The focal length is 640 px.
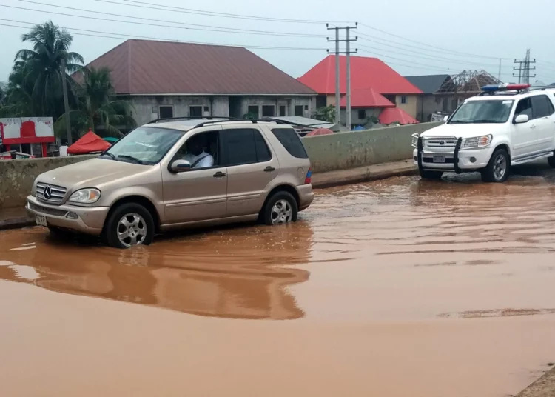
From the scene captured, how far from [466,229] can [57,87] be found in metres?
45.7

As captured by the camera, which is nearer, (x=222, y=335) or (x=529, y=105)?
(x=222, y=335)

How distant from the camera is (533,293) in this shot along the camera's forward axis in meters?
5.96

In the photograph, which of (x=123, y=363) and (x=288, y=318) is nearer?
(x=123, y=363)

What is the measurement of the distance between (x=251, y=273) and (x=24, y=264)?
254 cm

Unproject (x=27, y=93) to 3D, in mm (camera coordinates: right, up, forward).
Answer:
(-19752, 8281, 50969)

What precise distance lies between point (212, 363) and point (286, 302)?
4.83 feet

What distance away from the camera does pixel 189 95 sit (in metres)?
45.7

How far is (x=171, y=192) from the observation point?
27.3ft

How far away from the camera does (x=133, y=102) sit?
44.5 meters

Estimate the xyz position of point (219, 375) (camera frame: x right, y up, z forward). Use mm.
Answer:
(-378, -1149, 4195)

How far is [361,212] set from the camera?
35.7 feet

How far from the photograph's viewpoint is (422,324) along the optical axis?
5148 millimetres

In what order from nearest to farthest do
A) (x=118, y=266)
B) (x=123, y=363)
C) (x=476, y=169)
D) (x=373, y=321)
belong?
(x=123, y=363)
(x=373, y=321)
(x=118, y=266)
(x=476, y=169)

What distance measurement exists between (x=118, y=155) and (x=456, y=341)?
5.62 m

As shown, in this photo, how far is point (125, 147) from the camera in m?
9.03

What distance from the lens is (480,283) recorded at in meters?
6.25

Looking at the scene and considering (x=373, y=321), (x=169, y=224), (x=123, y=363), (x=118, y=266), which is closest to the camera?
(x=123, y=363)

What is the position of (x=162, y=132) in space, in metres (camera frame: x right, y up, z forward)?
(-1.61, 0.92, 9.01)

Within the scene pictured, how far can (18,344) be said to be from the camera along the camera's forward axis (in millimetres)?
4691

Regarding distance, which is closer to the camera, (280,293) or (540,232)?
(280,293)

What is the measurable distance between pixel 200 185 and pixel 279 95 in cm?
4450

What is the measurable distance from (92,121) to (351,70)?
1358 inches
